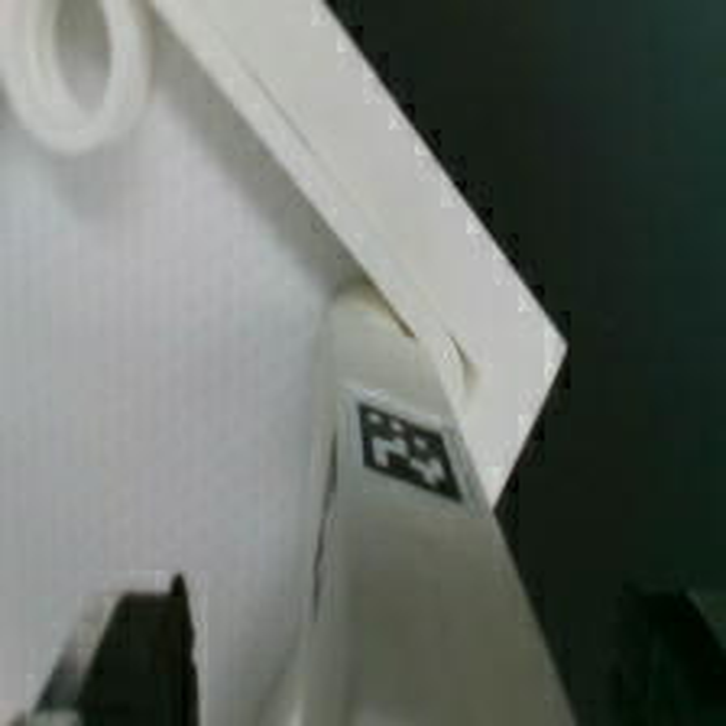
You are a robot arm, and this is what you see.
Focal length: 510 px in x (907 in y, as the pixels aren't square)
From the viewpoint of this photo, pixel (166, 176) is 6.4 in away.
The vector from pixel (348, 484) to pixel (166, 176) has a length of 4.2 in.
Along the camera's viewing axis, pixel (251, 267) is 6.7 in out.
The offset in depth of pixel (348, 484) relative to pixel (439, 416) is -1.3 in.
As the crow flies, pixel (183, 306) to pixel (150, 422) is 1.0 in.
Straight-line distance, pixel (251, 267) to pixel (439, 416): 3.1 in.
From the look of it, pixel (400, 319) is 6.2 in from the camera.
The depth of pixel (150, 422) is 6.9 in.
